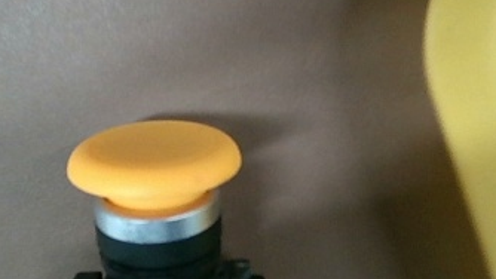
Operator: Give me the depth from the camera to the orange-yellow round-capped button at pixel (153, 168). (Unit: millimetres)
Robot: 125
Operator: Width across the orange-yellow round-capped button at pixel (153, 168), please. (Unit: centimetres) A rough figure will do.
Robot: 4
